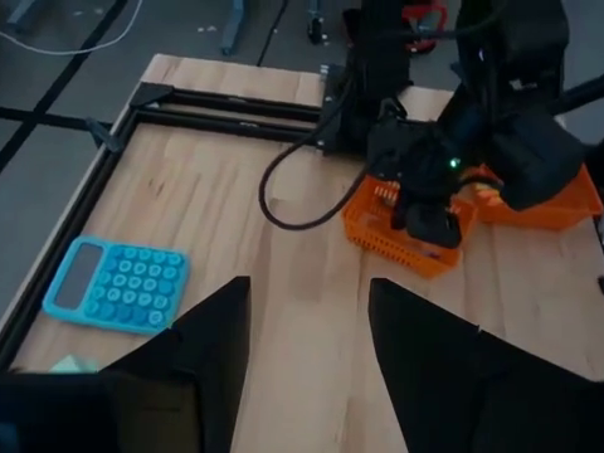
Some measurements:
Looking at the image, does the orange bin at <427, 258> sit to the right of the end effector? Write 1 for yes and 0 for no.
1
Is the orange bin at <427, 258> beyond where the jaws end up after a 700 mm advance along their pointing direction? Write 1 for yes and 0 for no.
0
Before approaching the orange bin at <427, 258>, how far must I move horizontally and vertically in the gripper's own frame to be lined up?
170 mm to the right, 150 mm down
